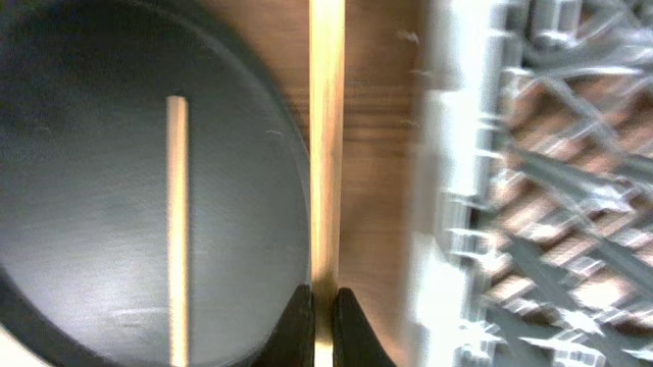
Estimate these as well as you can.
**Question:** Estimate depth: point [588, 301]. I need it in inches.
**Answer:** 8.8 in

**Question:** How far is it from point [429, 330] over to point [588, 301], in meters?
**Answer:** 0.130 m

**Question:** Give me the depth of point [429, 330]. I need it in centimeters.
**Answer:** 18.0 cm

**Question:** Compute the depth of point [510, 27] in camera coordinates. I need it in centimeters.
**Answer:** 18.3 cm

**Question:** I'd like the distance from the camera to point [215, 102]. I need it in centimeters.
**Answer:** 23.8 cm

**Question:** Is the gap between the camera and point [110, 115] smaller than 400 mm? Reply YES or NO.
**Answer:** YES

